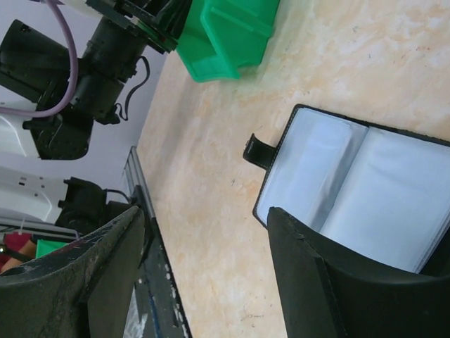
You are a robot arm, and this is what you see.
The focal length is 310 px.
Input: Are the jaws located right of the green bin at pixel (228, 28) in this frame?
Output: no
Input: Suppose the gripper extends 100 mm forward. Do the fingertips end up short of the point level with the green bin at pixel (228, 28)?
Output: yes
